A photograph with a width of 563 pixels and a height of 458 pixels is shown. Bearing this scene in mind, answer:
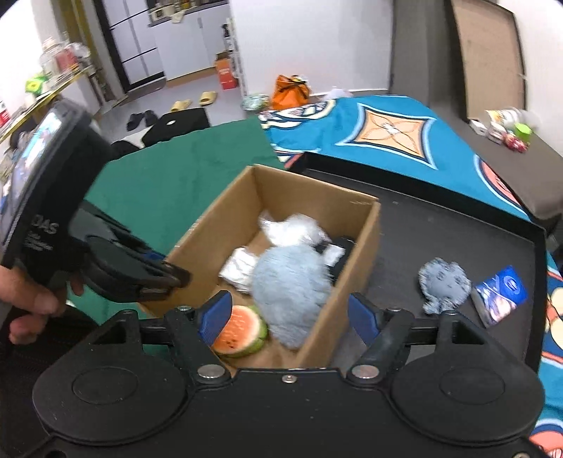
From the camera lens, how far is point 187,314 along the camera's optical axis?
89 millimetres

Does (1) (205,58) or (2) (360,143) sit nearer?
(2) (360,143)

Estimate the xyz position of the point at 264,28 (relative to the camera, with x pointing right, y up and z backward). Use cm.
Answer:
(-12.8, 105.0, -104.3)

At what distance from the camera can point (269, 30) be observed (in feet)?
3.47

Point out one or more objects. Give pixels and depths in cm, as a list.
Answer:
- small blue knitted toy (443,285): 24.8 cm
- blue packet (500,292): 22.2 cm
- low black stool (176,123): 107.2 cm

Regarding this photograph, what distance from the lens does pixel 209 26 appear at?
1733mm

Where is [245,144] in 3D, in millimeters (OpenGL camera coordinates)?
(-87, 175, -494)

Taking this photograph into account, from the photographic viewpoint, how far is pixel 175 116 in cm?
112.4

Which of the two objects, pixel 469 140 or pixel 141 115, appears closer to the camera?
pixel 469 140

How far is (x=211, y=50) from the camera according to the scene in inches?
76.07

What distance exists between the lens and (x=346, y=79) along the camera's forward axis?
1.33 metres

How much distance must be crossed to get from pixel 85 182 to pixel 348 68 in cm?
157.0

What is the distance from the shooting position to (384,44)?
1.18m

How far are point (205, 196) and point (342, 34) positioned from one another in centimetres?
131.5

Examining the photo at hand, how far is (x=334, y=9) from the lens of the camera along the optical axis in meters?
0.99

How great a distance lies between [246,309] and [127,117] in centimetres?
243.2

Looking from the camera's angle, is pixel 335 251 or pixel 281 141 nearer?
pixel 335 251

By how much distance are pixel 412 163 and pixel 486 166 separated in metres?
0.15
